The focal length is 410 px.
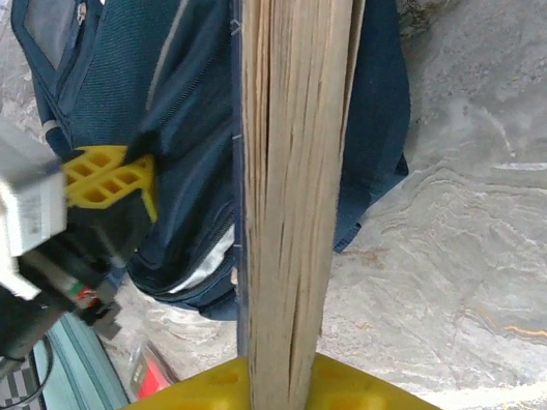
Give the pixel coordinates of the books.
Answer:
(295, 160)

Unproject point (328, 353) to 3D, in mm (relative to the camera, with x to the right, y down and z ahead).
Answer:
(41, 109, 293)

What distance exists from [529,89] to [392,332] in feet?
0.525

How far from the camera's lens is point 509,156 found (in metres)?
0.211

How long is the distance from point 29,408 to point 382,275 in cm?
62.1

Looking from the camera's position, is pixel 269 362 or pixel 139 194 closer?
pixel 269 362

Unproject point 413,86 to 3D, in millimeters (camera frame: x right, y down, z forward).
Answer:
(82, -69, 240)

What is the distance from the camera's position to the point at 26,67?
23.13 inches

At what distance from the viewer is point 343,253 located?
10.96 inches

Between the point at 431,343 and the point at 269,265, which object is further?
the point at 431,343

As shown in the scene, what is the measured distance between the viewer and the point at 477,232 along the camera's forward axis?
8.79 inches

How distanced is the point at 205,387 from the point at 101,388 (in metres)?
0.487

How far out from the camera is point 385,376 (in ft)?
0.868

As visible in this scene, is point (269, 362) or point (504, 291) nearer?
point (269, 362)

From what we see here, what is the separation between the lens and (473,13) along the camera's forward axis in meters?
0.217

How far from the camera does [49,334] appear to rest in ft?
1.699

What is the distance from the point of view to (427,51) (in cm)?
23.3

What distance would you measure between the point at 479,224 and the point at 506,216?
0.55 inches
